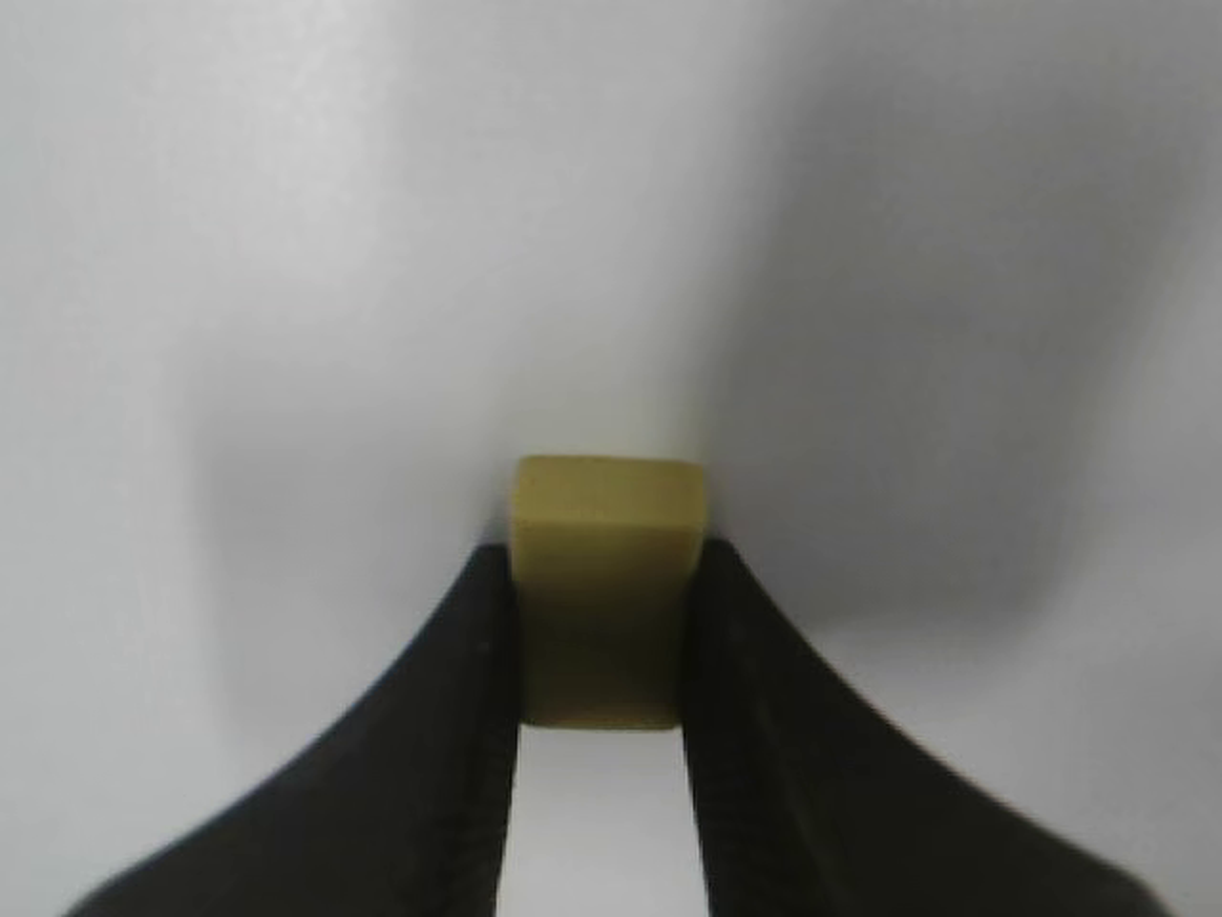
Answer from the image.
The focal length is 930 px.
Estimate the small yellowish eraser's real width, not how big it looks in the image.
Just about 1.9 cm.
The small yellowish eraser — depth?
Looks like 10.5 cm.
